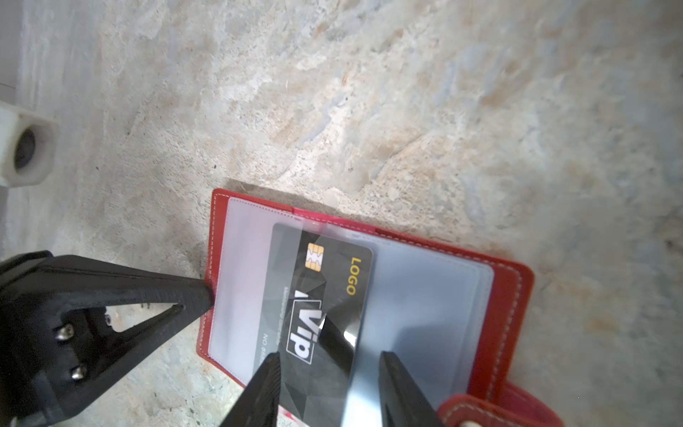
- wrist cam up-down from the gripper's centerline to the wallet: Up by 0.010 m
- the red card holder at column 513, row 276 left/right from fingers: Right by 0.068 m
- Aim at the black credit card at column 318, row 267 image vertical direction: Up
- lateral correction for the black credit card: Left by 0.004 m
